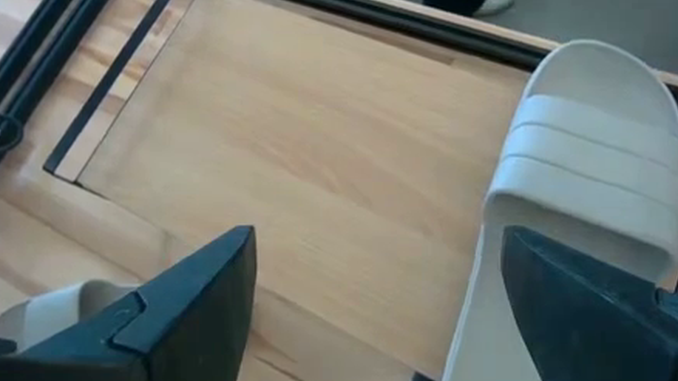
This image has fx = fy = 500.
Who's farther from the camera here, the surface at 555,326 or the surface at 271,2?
the surface at 271,2

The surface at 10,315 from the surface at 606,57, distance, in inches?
around 21.4 inches

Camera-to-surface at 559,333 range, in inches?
around 3.4 inches

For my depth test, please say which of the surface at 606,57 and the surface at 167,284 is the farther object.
the surface at 606,57

